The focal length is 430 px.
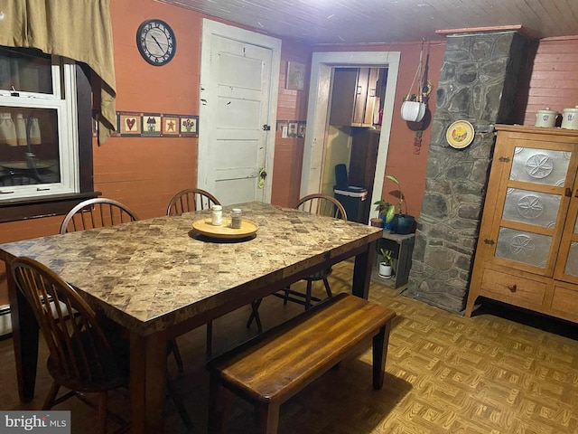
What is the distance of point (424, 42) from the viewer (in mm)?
3744

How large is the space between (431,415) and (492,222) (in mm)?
1650

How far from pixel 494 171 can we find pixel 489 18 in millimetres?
1062

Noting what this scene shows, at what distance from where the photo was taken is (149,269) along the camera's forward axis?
5.63ft

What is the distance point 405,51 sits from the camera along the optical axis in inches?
153

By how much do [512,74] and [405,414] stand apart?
8.35ft

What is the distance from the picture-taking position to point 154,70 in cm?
314

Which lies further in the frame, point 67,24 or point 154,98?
point 154,98

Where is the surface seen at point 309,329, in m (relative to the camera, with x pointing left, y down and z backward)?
(-0.10, 0.54, -2.06)

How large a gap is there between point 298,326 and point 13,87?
83.5 inches

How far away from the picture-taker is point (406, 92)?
3.95m

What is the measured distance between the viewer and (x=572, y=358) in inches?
115

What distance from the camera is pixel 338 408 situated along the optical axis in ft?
7.31

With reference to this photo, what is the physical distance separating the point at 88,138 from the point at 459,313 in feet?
10.1

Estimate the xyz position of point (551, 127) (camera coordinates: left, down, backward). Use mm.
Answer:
(-1888, -646, -3084)

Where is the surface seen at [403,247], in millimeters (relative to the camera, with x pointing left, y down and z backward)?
(-1024, 271, -3844)

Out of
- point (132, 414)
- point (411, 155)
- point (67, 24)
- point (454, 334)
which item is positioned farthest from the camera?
point (411, 155)

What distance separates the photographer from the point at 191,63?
3369 mm

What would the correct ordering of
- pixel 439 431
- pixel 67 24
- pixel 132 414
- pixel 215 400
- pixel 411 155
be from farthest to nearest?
pixel 411 155
pixel 67 24
pixel 439 431
pixel 215 400
pixel 132 414

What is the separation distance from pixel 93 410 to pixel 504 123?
3319mm

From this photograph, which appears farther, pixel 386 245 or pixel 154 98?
pixel 386 245

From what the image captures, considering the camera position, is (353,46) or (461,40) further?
(353,46)

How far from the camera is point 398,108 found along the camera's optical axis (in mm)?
4020
